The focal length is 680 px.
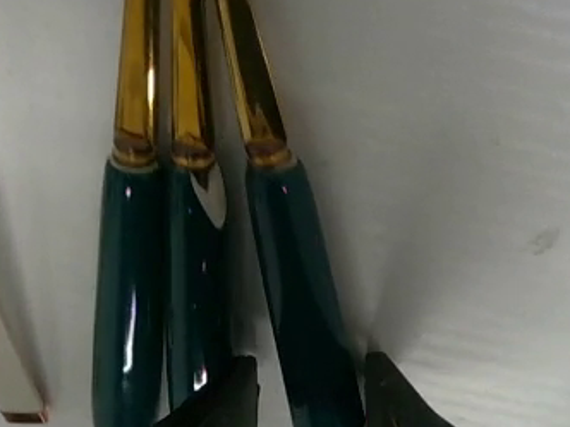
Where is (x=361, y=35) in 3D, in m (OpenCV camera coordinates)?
(0.012, -0.028, 0.109)

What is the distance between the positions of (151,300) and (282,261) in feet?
0.098

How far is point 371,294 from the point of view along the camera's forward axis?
0.135 m

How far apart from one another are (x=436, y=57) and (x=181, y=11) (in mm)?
41

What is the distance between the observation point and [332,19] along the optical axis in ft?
0.357

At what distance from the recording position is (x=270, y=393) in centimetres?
15.8

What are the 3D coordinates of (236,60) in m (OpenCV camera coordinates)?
(-0.008, -0.024, 0.113)

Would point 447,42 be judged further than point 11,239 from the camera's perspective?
No

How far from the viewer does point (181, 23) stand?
0.113 meters

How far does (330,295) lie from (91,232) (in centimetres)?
5.2

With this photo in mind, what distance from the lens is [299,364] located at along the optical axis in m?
0.132

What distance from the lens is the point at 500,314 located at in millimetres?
131

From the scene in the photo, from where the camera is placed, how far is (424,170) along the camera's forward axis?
119mm

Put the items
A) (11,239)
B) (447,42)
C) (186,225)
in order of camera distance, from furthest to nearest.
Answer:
(11,239) → (186,225) → (447,42)

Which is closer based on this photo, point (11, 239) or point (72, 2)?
point (72, 2)

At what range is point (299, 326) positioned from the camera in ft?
0.425

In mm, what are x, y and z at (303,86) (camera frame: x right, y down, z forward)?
(3, -21, 116)

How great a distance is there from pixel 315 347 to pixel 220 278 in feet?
0.075

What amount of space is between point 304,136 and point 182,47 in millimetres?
25

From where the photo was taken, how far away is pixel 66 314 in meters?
0.158

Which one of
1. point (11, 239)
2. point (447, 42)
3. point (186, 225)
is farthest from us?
point (11, 239)

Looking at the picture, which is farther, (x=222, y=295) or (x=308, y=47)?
(x=222, y=295)

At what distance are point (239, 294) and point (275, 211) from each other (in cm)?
2.9
